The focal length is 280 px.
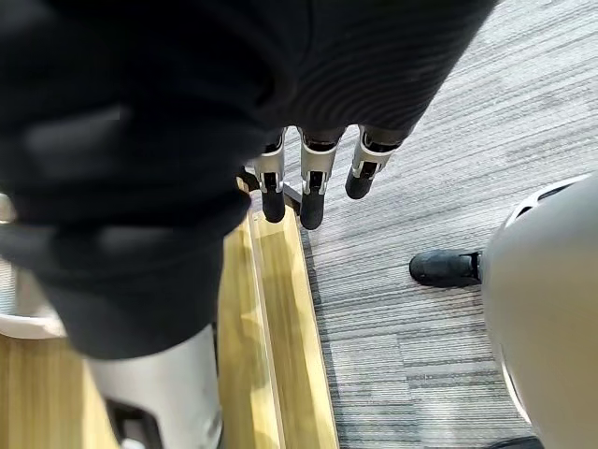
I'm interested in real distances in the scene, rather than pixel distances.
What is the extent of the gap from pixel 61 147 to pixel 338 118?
0.183 ft

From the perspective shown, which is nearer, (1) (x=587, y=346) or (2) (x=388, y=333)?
(1) (x=587, y=346)

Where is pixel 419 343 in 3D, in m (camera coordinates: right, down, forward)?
(0.229, 0.191, 0.502)

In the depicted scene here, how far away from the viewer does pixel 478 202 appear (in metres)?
0.485

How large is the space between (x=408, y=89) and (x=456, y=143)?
0.545 meters

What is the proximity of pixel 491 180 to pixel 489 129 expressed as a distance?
93 millimetres

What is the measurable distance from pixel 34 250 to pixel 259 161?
8.9 centimetres

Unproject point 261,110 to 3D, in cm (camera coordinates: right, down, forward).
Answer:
(-0.5, -2.2, 5.1)

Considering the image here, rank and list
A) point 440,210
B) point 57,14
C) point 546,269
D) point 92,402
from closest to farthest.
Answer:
point 57,14
point 546,269
point 92,402
point 440,210

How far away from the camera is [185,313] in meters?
0.055

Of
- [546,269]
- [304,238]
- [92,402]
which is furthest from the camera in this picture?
[304,238]

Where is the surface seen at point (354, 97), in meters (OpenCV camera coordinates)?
(0.014, -0.030, 0.062)

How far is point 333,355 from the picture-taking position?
56.0 centimetres

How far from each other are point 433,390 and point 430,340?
0.084 m

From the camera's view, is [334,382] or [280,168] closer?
[280,168]

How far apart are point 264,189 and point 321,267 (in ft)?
1.518

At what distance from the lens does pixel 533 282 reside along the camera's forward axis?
13.2 centimetres

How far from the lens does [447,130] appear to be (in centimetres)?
52.3

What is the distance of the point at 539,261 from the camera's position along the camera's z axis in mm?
128

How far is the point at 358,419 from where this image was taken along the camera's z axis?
52.8cm

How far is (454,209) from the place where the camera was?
19.71 inches

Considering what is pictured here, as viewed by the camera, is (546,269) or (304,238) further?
(304,238)

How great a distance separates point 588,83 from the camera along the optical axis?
0.441 meters
